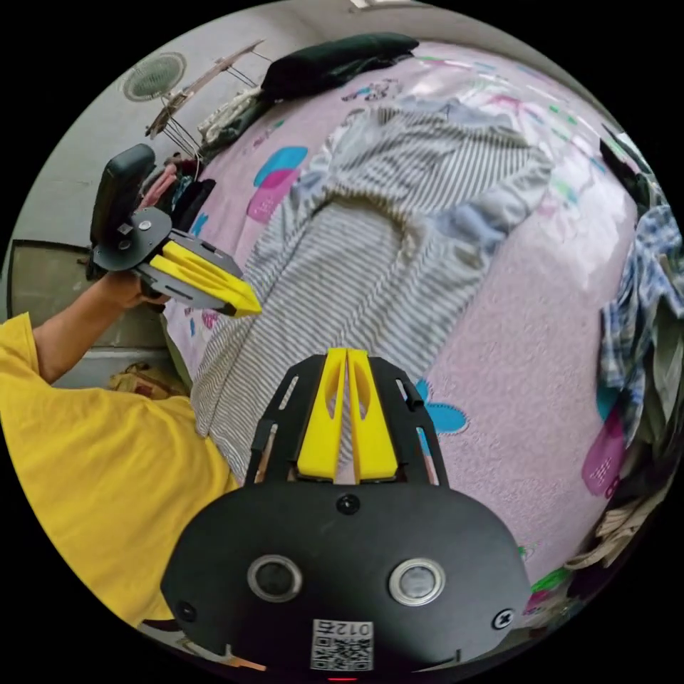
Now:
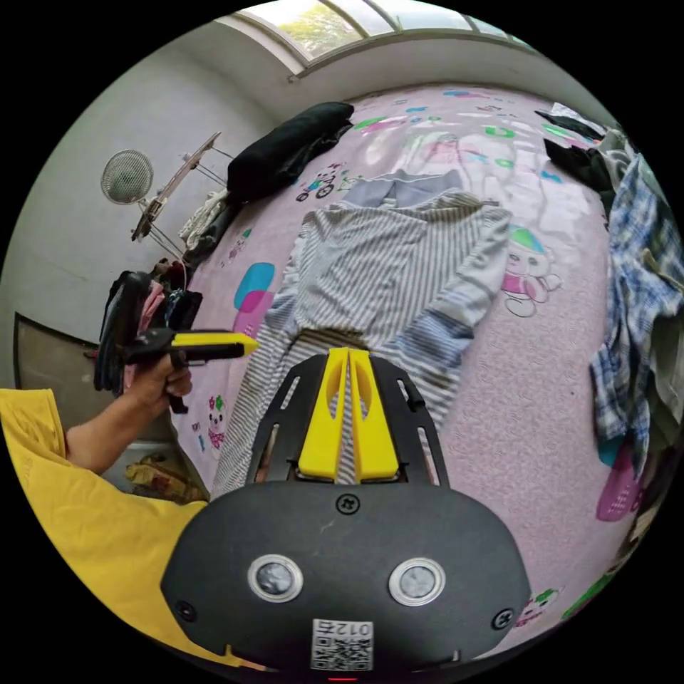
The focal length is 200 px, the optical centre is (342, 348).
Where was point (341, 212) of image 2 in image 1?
[391, 111]
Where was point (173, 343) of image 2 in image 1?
moved
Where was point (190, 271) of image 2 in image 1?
[203, 165]
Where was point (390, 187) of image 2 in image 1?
[443, 106]
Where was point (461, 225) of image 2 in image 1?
[507, 152]
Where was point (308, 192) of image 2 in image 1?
[356, 94]
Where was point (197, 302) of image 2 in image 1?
[209, 187]
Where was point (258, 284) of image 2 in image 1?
[286, 164]
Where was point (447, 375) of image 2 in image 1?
[480, 256]
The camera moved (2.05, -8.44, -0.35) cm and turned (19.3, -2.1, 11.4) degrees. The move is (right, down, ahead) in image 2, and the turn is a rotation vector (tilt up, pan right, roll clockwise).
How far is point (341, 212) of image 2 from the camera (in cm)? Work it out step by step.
Same point in image 1: (391, 111)
Lens distortion: too large to triangulate
Depth by eye ≈ 30.3 cm
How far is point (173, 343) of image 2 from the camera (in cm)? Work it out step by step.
Same point in image 1: it moved, so can't triangulate
Depth by eye ≈ 17.7 cm
